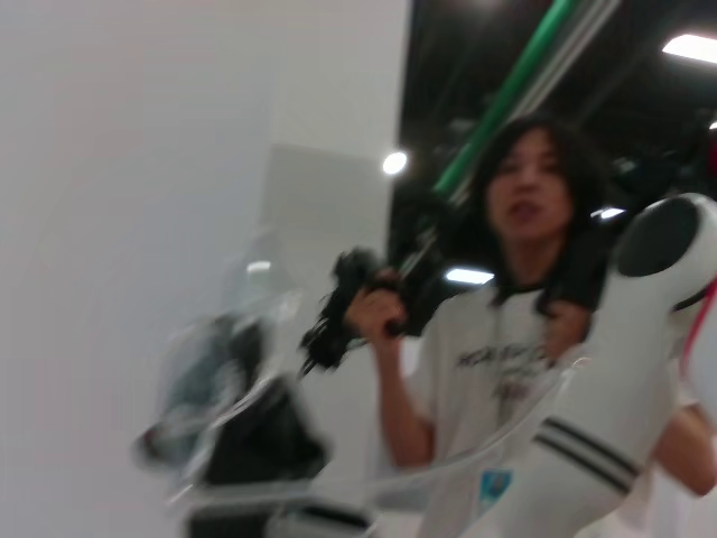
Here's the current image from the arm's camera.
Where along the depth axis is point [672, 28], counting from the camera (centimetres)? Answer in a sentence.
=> Point [672, 28] has a depth from the camera of 379 cm.
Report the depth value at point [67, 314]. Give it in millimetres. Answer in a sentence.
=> Measured from the camera, point [67, 314] is 779 mm away.
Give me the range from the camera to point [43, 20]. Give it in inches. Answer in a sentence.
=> The distance between the lens and point [43, 20] is 36 in.
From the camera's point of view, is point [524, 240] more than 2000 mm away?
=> no
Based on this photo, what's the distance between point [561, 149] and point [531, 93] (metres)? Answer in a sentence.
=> The Euclidean distance from point [561, 149] to point [531, 93] measures 2.63 m.
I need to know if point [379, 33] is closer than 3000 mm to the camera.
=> yes
